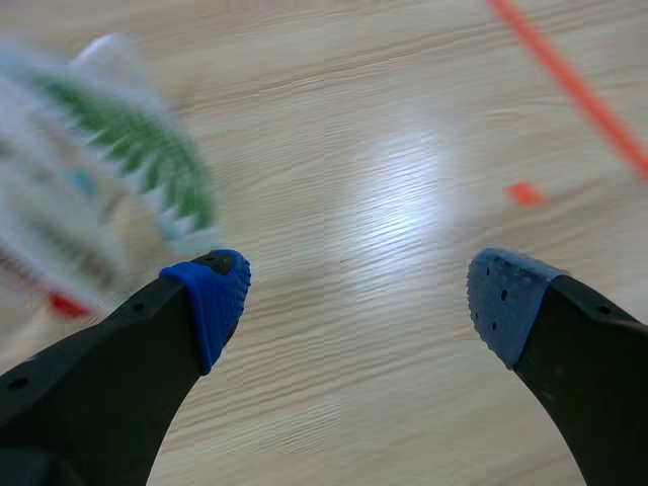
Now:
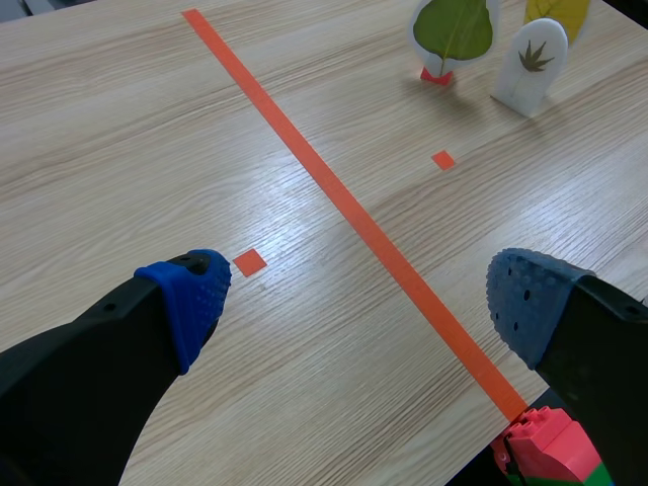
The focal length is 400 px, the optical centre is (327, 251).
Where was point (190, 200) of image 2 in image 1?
[458, 124]
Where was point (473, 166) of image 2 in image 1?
out of view
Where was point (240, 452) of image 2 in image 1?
[518, 387]
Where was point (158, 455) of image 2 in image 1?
[429, 366]
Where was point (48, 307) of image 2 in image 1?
[319, 199]
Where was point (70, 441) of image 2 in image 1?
on the gripper
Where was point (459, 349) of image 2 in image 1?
out of view
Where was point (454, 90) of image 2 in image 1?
out of view
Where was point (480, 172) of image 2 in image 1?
out of view
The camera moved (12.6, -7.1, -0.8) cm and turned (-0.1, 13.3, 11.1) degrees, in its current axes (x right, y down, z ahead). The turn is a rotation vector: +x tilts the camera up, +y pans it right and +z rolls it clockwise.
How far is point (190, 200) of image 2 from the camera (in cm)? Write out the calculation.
Match in image 1: (458, 124)
Lens distortion: small
Without the rotation = (458, 124) rotated by (0.1, -13.3, -11.1) degrees = (336, 115)
Disparity in x = 336 - 190 = 146 px
Pixels from centre = 336 - 327 = 9 px
Depth = (focal length * move right - pixels from centre * move ahead) / disparity = (400 * 12.6 - 9 * (-0.8)) / 146 = (5040 - (-7.2)) / 146 = 5047.2 / 146 = 34.6 cm
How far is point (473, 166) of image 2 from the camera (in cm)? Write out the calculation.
Match in image 1: out of view, so can't triangulate
Depth ≈ 39.2 cm
